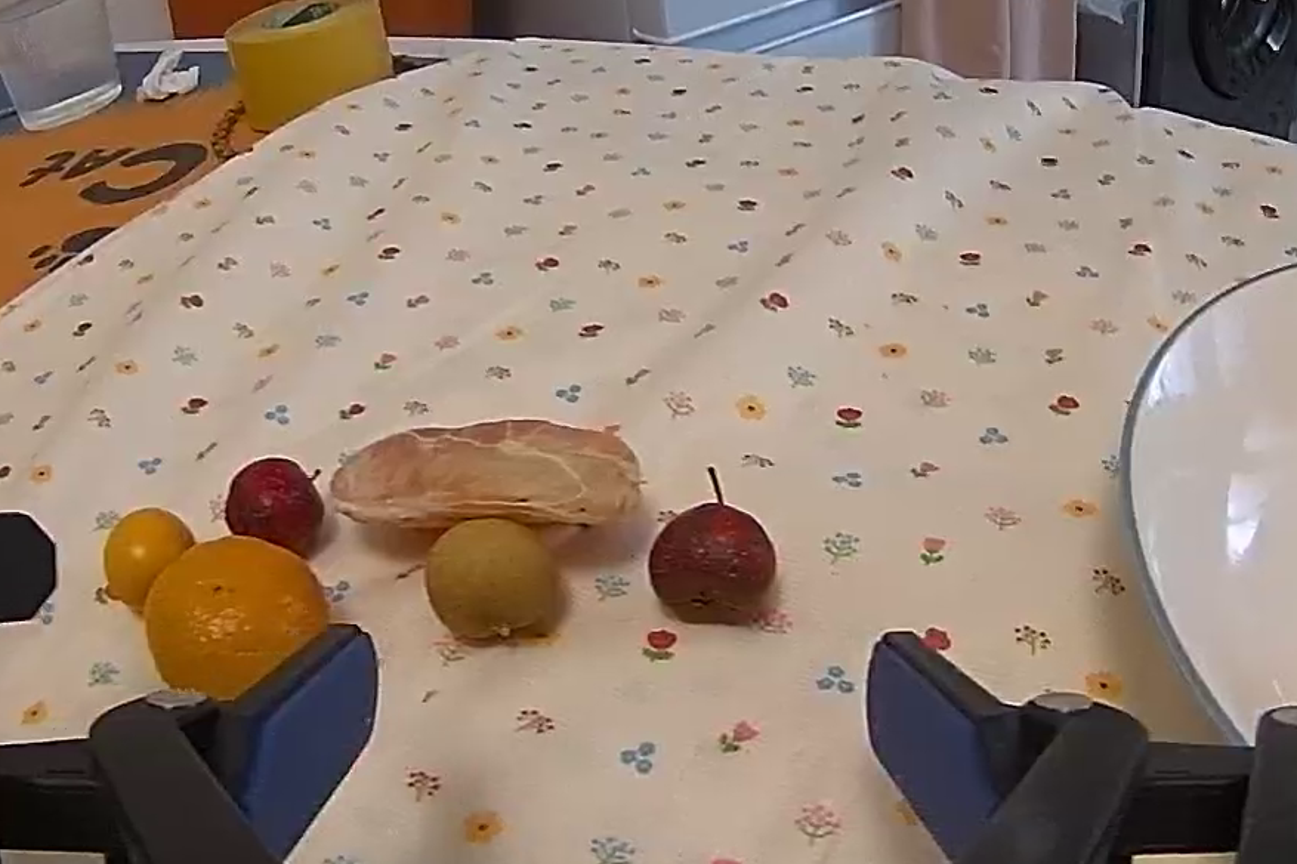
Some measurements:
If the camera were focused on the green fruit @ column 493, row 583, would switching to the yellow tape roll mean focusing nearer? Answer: no
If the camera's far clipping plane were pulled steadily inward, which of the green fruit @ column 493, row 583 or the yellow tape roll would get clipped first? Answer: the yellow tape roll
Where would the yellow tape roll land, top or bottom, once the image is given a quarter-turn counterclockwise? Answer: bottom
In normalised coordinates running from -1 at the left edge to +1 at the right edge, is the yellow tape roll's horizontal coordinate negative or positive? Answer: negative
